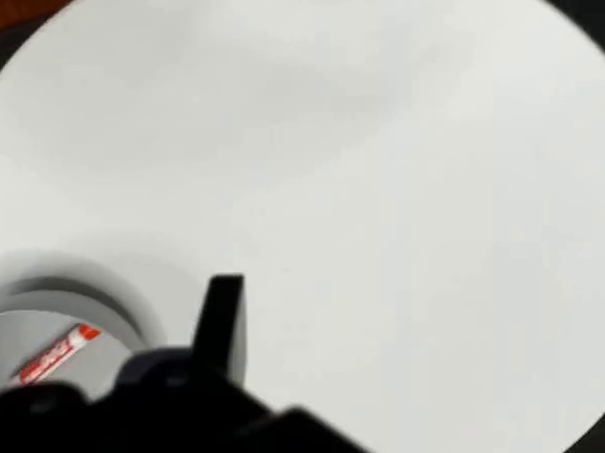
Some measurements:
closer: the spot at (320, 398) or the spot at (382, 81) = spot at (382, 81)
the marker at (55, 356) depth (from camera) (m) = 0.629
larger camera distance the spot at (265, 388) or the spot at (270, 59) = spot at (265, 388)
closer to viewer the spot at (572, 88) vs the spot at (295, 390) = spot at (572, 88)
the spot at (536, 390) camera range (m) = 0.726
